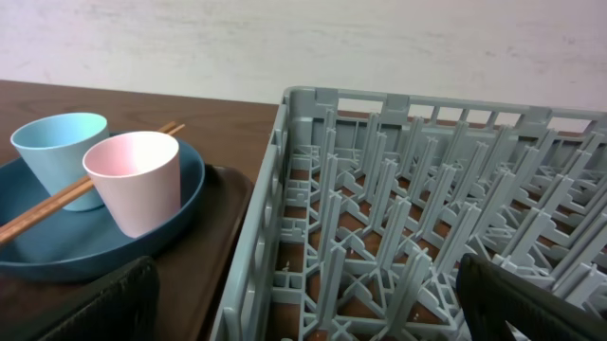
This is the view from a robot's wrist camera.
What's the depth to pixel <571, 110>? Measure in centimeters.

39.8cm

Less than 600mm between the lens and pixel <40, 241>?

yes

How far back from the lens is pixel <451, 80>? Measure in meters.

0.553m

